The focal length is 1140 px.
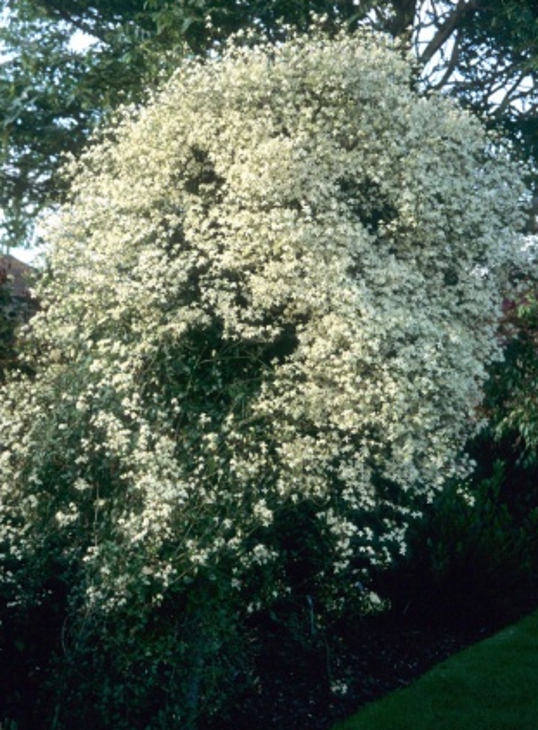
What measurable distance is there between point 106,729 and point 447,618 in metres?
5.10

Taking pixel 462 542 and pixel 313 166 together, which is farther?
pixel 462 542

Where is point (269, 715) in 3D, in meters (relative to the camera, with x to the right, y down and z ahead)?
(0.00, 2.50, 8.19)

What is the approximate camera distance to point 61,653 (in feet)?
21.0

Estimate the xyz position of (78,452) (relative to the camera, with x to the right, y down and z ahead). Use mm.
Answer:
(-1064, 488, 6371)

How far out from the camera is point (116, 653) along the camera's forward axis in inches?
236

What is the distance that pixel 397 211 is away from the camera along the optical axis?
6.66 metres

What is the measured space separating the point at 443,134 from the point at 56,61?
10718 millimetres

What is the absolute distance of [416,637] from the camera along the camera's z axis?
10274mm

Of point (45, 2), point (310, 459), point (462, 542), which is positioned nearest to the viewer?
point (310, 459)

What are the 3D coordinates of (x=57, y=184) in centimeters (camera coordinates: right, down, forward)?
(-298, -255, 1606)

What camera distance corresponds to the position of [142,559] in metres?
5.83

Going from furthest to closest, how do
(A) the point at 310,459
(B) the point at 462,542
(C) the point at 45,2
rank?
(C) the point at 45,2 > (B) the point at 462,542 > (A) the point at 310,459

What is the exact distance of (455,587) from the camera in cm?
1080

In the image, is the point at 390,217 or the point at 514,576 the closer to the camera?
the point at 390,217

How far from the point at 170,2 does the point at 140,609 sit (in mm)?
10803

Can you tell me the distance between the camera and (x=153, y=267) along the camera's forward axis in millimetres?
6150

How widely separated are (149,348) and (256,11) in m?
10.1

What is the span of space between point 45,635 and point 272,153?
9.92 ft

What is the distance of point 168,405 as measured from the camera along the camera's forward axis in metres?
6.31

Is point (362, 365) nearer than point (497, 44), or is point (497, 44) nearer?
point (362, 365)

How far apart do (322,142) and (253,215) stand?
601 millimetres

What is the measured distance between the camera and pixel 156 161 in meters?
6.49
